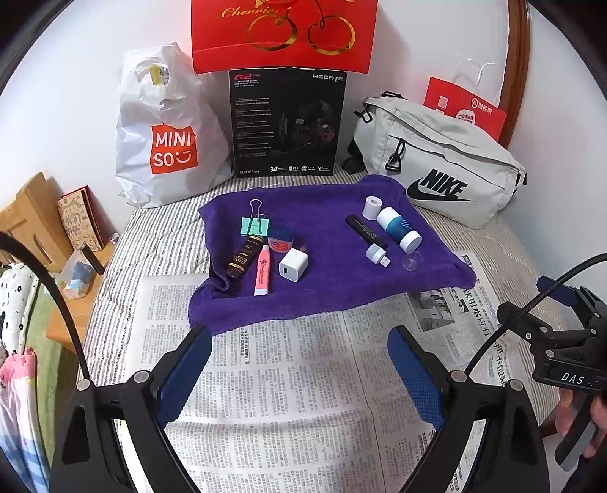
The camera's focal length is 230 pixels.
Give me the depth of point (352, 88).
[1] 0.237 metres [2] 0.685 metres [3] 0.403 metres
3
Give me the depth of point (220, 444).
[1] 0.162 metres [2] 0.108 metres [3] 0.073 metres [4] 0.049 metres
1
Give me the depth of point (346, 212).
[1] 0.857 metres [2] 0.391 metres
2
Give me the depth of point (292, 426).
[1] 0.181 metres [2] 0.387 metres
1
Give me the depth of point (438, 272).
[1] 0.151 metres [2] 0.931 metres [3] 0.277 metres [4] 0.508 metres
3
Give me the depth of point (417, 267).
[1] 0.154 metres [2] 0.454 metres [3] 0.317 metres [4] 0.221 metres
3
